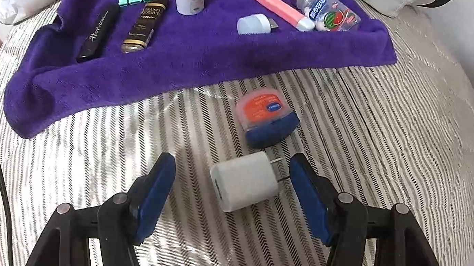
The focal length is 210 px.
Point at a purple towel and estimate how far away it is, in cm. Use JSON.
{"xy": [185, 67], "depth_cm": 13.5}
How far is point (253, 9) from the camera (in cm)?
20.4
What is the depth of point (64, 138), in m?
0.125
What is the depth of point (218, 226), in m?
0.108
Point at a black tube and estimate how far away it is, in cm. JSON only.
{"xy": [98, 31], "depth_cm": 16.1}
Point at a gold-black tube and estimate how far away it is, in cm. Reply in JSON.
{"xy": [145, 24], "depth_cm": 16.8}
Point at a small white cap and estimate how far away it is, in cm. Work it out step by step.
Position in the image: (253, 24)
Edge pixels: (236, 24), (270, 23)
Apparent size = sqrt((270 - 236)^2 + (24 - 23)^2) = 34 px
Real size: about 2.8 cm
Depth = focal length * real size / apparent size = 210 * 2.8 / 34 = 17.3 cm
